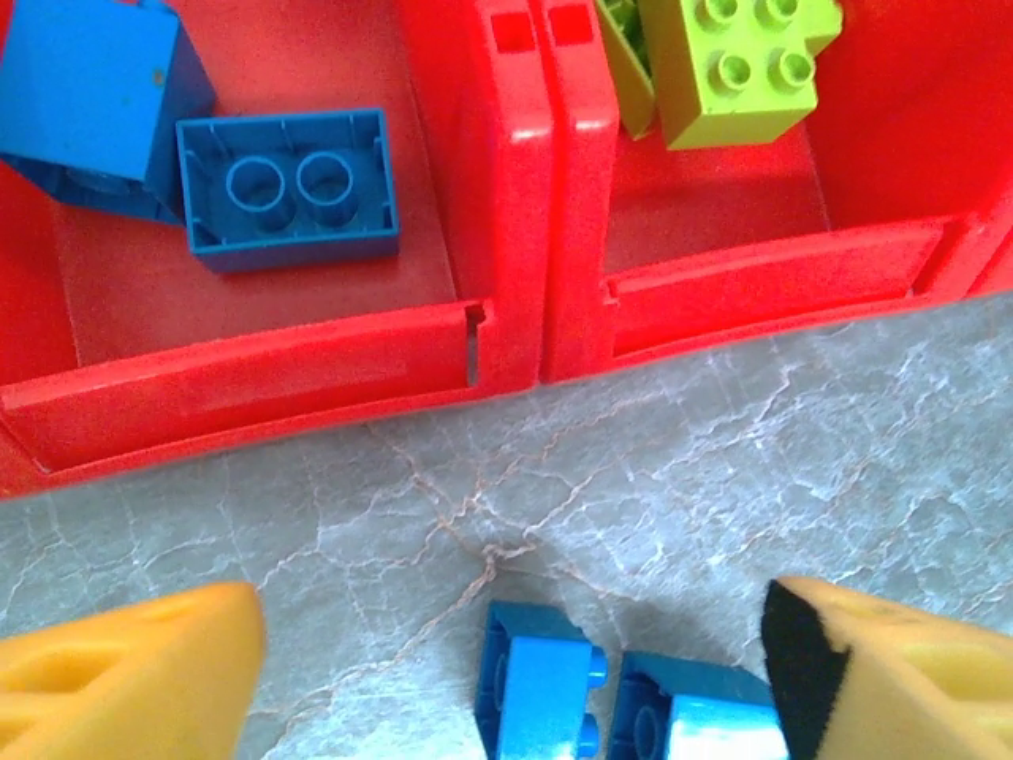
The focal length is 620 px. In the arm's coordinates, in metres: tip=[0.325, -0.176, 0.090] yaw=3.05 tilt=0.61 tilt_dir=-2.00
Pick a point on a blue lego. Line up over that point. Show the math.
Blue lego: at (540, 664)
Spot straight below the gripper: (445, 542)
Gap right in the image: about 0.017 m
Gap up in the image: about -0.024 m
Image right, in the arm's axes = (cos(yaw), sin(yaw)) = (cos(3.05), sin(3.05)) = (-0.996, 0.091)
Image up, in the arm's axes = (-sin(yaw), cos(yaw)) = (-0.091, -0.996)
Move = gap right * image right + gap up * image up = 0.017 * (-0.996, 0.091) + (-0.024) * (-0.091, -0.996) = (-0.015, 0.025) m
New position = tip + move = (0.325, -0.176) + (-0.015, 0.025) = (0.310, -0.151) m
Distance to move = sqrt((-0.015)^2 + 0.025^2) = 0.029 m
Lined up already (within 0.02 m)? 0.029 >= 0.02, so no
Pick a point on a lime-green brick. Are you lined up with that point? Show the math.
Lime-green brick: at (733, 67)
Spot straight below the gripper: (445, 542)
Gap right in the image: about 0.061 m
Gap up in the image: about 0.113 m
Image right, in the arm's axes = (cos(yaw), sin(yaw)) = (cos(3.05), sin(3.05)) = (-0.996, 0.091)
Image up, in the arm's axes = (-sin(yaw), cos(yaw)) = (-0.091, -0.996)
Move = gap right * image right + gap up * image up = 0.061 * (-0.996, 0.091) + 0.113 * (-0.091, -0.996) = (-0.071, -0.107) m
New position = tip + move = (0.325, -0.176) + (-0.071, -0.107) = (0.254, -0.283) m
Distance to move = sqrt((-0.071)^2 + (-0.107)^2) = 0.128 m
Lined up (within 0.02 m)? 0.128 >= 0.02, so no
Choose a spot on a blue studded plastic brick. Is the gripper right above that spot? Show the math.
Blue studded plastic brick: at (282, 190)
Spot straight below the gripper: (445, 542)
Gap right in the image: about -0.042 m
Gap up in the image: about 0.086 m
Image right, in the arm's axes = (cos(yaw), sin(yaw)) = (cos(3.05), sin(3.05)) = (-0.996, 0.091)
Image up, in the arm's axes = (-sin(yaw), cos(yaw)) = (-0.091, -0.996)
Move = gap right * image right + gap up * image up = -0.042 * (-0.996, 0.091) + 0.086 * (-0.091, -0.996) = (0.034, -0.089) m
New position = tip + move = (0.325, -0.176) + (0.034, -0.089) = (0.359, -0.265) m
Distance to move = sqrt(0.034^2 + (-0.089)^2) = 0.095 m
Lined up (within 0.02 m)? 0.095 >= 0.02, so no
